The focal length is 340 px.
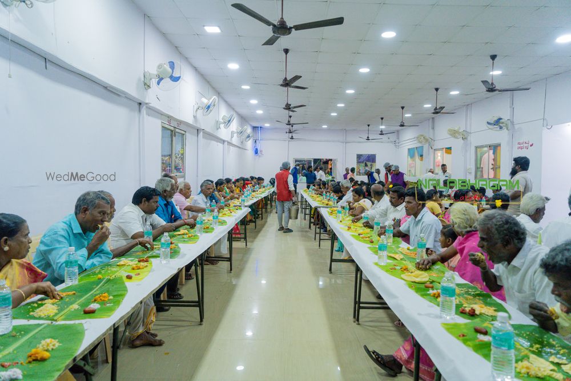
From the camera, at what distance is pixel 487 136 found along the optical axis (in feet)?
31.5

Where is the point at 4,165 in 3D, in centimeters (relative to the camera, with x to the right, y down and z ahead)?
(-211, -18, 254)

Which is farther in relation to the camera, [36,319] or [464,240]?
[464,240]

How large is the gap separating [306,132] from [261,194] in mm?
8211

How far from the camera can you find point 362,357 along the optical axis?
262 centimetres

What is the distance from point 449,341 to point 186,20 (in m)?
5.26

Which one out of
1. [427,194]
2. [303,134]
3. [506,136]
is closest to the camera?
[427,194]

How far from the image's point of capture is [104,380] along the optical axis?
2.23m

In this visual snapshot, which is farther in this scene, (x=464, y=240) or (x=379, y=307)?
(x=379, y=307)

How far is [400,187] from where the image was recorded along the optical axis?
13.0ft

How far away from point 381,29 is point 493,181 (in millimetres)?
2762

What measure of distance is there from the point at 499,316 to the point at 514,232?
0.69 metres

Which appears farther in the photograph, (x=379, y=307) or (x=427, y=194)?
(x=427, y=194)

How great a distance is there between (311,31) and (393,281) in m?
4.31

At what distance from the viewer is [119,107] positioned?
438cm

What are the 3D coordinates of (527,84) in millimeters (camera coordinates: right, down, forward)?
(5789, -2537, 8070)

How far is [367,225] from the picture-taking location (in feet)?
14.1

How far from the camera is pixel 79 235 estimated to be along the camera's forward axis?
2.30 metres

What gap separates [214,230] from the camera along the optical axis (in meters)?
3.86

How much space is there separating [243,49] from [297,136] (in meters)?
11.1

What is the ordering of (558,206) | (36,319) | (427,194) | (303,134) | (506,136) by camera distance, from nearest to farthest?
(36,319) < (427,194) < (558,206) < (506,136) < (303,134)

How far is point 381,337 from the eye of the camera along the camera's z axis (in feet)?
9.73

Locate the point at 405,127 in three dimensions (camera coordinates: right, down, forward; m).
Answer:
(5.65, -3.00, 15.97)
